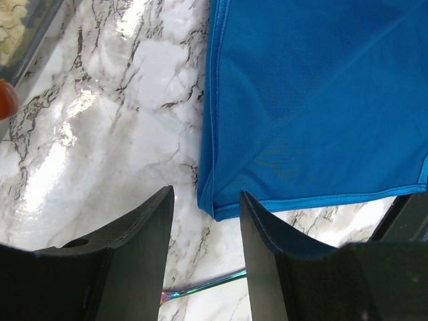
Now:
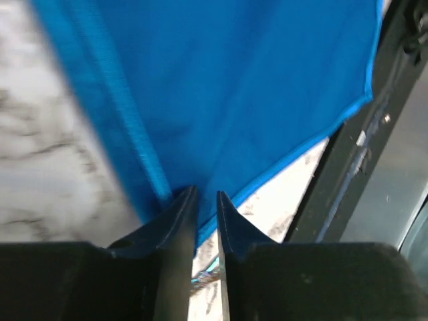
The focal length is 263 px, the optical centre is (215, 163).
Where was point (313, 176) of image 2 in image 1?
[393, 206]
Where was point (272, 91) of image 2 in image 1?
[358, 119]
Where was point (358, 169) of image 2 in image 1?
out of view
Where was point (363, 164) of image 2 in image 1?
out of view
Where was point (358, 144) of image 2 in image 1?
out of view
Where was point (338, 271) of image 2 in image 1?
on the gripper
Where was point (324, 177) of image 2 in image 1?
[405, 211]
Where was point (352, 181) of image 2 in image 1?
out of view
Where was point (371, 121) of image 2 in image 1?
out of view
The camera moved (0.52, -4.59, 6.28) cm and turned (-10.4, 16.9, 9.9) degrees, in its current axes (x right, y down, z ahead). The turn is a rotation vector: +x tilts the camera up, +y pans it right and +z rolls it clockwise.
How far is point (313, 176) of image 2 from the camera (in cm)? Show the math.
In image 1: (393, 206)
Lens distortion: small
Without the rotation = (393, 206) rotated by (10.4, -16.9, -9.9) degrees = (296, 135)
Parallax in y = 135 − 176 = -41 px
Pixels from centre = 135 − 163 = -28 px
Depth = (focal length × move down − pixels from centre × move ahead) ÷ parallax = (263 × (-4.59) − (-28) × 6.28) ÷ (-41) = (-1207.17 − (-175.84)) ÷ (-41) = -1031.33 ÷ (-41) = 25.2 cm
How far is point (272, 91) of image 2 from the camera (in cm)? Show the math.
In image 1: (358, 119)
Lens distortion: small
Without the rotation = (358, 119) rotated by (10.4, -16.9, -9.9) degrees = (261, 58)
Parallax in y = 58 − 91 = -33 px
Pixels from centre = 58 − 163 = -105 px
Depth = (focal length × move down − pixels from centre × move ahead) ÷ parallax = (263 × (-4.59) − (-105) × 6.28) ÷ (-33) = (-1207.17 − (-659.4)) ÷ (-33) = -547.77 ÷ (-33) = 16.6 cm
